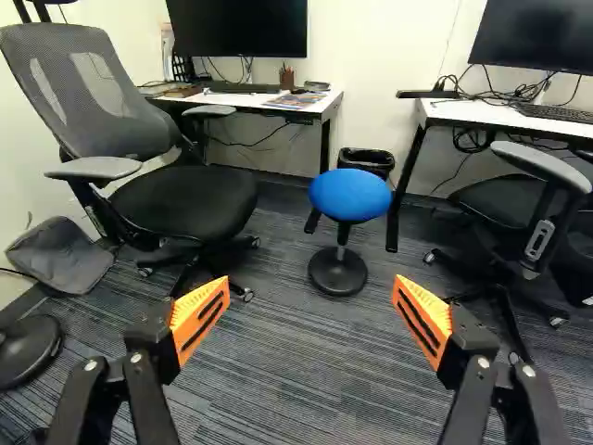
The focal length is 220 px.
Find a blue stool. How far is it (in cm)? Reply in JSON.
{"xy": [353, 197], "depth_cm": 78.4}
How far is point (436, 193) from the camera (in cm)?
167.5
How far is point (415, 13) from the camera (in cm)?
114.7
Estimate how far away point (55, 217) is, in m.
1.07
